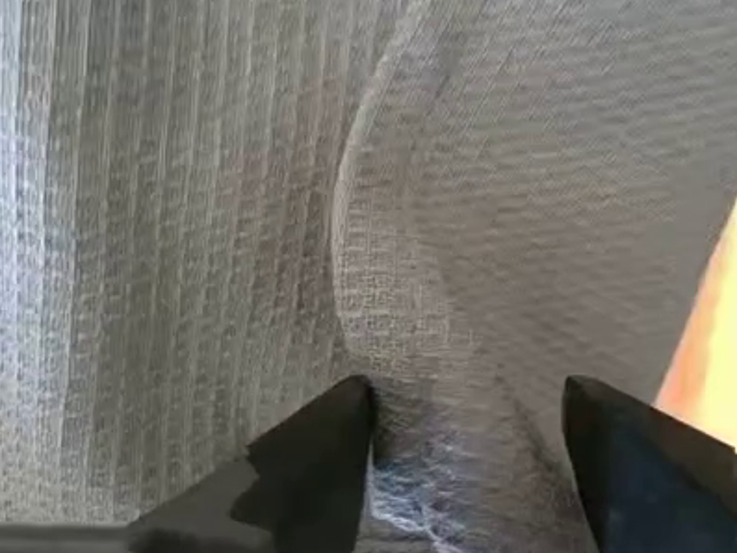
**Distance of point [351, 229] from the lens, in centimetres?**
10.3 centimetres

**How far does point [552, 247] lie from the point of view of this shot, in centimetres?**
11.1 centimetres

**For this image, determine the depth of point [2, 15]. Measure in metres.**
0.102 metres

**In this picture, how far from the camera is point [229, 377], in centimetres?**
11.4 centimetres

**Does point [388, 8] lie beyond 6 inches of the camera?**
no

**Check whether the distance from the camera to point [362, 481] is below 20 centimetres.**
yes

